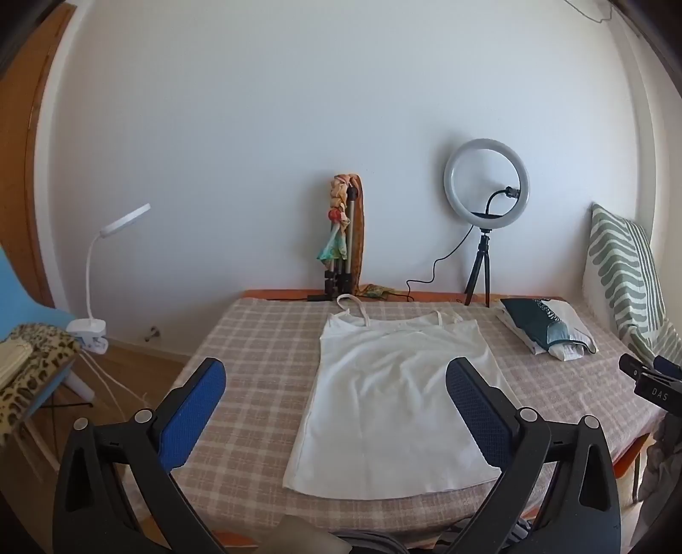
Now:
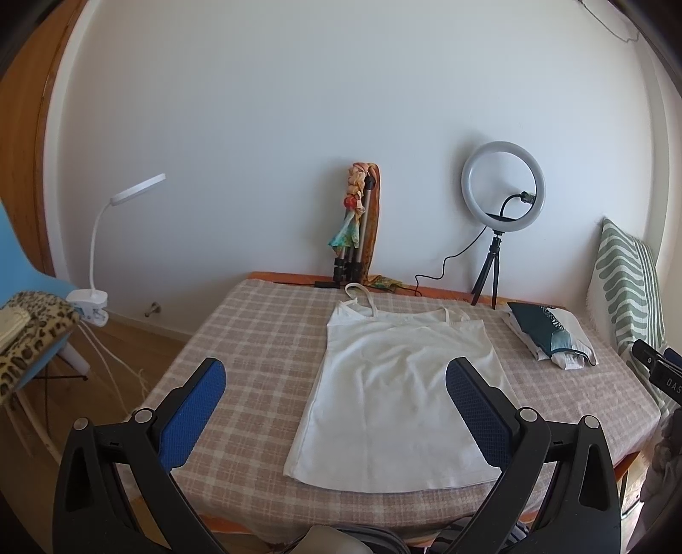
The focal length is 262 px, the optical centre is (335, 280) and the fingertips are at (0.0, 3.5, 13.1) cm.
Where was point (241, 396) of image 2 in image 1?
[240, 413]
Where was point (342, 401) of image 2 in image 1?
[337, 412]
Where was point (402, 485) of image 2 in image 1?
[401, 490]
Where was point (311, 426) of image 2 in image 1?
[308, 438]
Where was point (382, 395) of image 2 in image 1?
[378, 403]
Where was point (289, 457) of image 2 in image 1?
[287, 470]
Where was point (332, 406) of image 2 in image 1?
[328, 417]
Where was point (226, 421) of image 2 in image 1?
[226, 438]
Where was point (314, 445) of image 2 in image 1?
[312, 456]
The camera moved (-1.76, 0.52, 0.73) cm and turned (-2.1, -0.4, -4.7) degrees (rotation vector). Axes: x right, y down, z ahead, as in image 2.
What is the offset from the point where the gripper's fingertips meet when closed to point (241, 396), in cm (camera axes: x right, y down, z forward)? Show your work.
Same point in image 1: (240, 413)
Lens distortion: too large to triangulate
Estimated depth ≈ 31.6 cm
Right of the camera ≈ -12.8 cm
Down from the camera ≈ 15.8 cm
Offset = (right, down, depth) - fingertips = (-12.8, 15.8, 31.6) - (0.0, 3.5, 13.1) = (-12.8, 12.3, 18.5) cm
If I closed now, would that point be between the fingertips? no
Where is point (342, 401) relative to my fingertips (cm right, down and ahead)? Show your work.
Same point in image 1: (337, 412)
Lens distortion: too large to triangulate
Estimated depth ≈ 32.4 cm
Right of the camera ≈ 0.9 cm
Down from the camera ≈ 16.2 cm
Offset = (right, down, depth) - fingertips = (0.9, 16.2, 32.4) - (0.0, 3.5, 13.1) = (0.9, 12.7, 19.3) cm
If I closed now, would that point be between the fingertips? no
